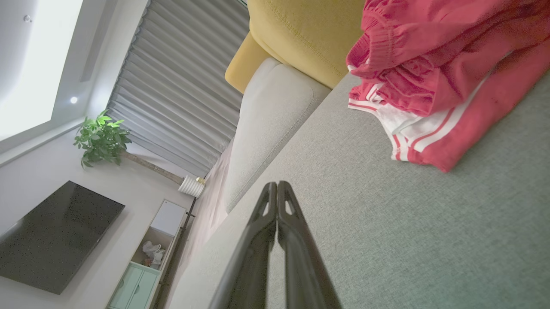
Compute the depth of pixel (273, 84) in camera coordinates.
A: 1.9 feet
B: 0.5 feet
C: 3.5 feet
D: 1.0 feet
C
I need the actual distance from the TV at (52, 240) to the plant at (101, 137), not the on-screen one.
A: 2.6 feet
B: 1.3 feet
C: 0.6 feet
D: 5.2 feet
D
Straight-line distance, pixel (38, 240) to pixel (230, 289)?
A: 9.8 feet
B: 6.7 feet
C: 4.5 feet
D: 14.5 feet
A
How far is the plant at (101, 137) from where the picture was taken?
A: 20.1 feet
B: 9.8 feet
B
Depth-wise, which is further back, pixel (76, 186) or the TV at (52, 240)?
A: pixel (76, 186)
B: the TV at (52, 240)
A
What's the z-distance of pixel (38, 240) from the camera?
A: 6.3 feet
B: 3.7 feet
A
